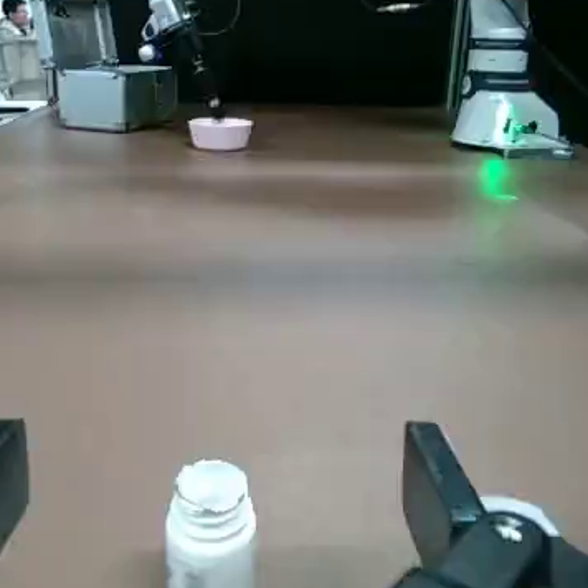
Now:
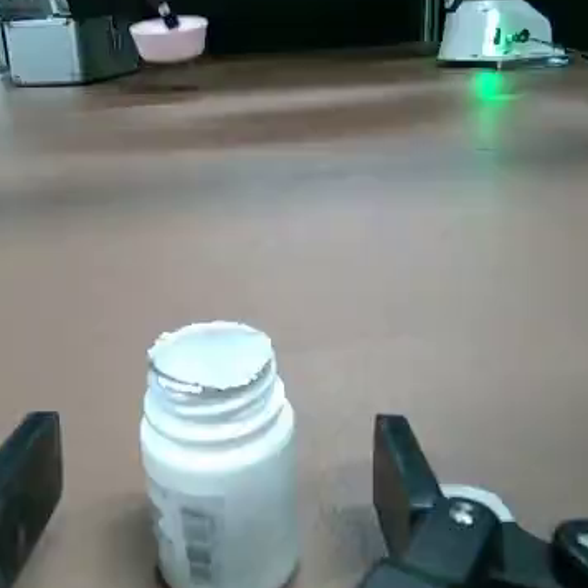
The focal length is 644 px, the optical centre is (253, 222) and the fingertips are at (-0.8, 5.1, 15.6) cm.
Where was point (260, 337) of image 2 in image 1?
[239, 475]
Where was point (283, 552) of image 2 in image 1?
out of view
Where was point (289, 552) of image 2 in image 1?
out of view
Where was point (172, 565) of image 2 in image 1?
out of view
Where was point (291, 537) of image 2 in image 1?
out of view
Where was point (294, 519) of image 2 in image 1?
[251, 585]
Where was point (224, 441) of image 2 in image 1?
[213, 539]
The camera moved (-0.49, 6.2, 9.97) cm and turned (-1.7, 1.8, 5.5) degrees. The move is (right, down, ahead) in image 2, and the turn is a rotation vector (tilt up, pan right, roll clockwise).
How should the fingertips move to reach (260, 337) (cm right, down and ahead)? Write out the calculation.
In image 1: (239, 475)
Lens distortion: small
Corrected for the turn = (239, 475) rotated by (1.7, -1.8, -5.5) degrees = (242, 454)
Disparity in y = 454 - 337 = 117 px
Pixels from centre = 454 - 222 = 232 px
Depth = (focal length * move down - pixels from centre * move ahead) / disparity = (644 * 6.2 - 232 * 9.97) / 117 = (3992.8 - 2313.04) / 117 = 1679.76 / 117 = 14.4 cm
Right of the camera = (x - centre x) * depth / focal length = (260 - 253) * 14.4 / 644 = 0.2 cm
Down from the camera = (y - centre y) * depth / focal length = (337 - 222) * 14.4 / 644 = 2.6 cm
From the fingertips = (right, down, depth) - fingertips = (0.2, 2.6, 14.4) - (-0.8, 5.1, 15.6) = (1.0, -2.5, -1.2) cm
Between the fingers? no
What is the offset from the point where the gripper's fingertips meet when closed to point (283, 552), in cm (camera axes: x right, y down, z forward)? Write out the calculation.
In image 1: out of view, so can't triangulate
Depth: about 13.7 cm
Right of the camera = (x - centre x) * depth / focal length = (283 - 253) * 13.7 / 644 = 0.6 cm
Down from the camera = (y - centre y) * depth / focal length = (552 - 222) * 13.7 / 644 = 7.0 cm
From the fingertips = (right, down, depth) - fingertips = (0.6, 7.0, 13.7) - (-0.8, 5.1, 15.6) = (1.4, 1.9, -1.9) cm
Between the fingers? maybe
